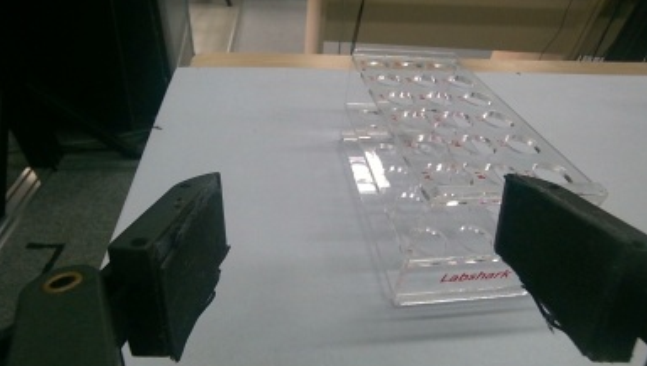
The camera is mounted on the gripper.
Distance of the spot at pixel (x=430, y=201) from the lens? Roughly 14.6 centimetres from the viewpoint.
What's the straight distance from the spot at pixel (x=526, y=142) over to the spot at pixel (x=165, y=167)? Straight line: 22.4 centimetres.
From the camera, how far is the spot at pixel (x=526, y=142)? 18.2 centimetres.
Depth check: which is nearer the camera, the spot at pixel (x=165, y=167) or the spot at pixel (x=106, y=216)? The spot at pixel (x=165, y=167) sits closer.
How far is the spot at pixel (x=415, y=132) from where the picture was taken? Close to 18.6 centimetres.
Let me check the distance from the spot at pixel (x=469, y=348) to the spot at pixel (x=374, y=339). It's about 4.5 centimetres.
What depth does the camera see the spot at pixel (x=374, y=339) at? The spot at pixel (x=374, y=339) sits about 16.9 centimetres away.
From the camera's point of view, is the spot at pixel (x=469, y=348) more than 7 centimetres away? yes
